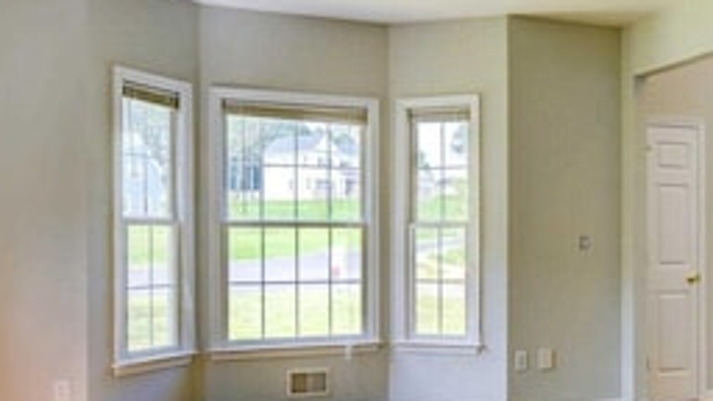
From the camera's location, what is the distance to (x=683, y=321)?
6.08m

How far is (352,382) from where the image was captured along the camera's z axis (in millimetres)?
5926

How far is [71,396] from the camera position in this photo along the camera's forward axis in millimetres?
4923

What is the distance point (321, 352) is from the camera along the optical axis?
5876mm

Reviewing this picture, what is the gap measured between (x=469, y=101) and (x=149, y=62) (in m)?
1.95

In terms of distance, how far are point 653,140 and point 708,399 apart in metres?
1.93

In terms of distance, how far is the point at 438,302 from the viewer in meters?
5.90

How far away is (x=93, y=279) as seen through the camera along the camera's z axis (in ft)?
16.4

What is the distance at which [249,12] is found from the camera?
584 cm

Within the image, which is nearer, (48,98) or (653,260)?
(48,98)

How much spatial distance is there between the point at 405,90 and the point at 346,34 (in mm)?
526

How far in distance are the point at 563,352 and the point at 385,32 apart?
8.11 ft

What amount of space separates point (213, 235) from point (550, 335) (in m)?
2.25

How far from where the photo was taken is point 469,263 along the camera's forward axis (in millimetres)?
5801

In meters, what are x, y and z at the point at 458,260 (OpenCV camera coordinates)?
(0.69, 0.40, 5.87)

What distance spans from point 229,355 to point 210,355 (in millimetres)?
116

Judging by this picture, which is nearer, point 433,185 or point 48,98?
point 48,98

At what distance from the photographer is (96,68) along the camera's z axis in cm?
509

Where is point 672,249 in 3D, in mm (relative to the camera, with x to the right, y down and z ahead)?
(2285, 349, 6111)

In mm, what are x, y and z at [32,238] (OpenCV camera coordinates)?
(-1634, 206, 4920)
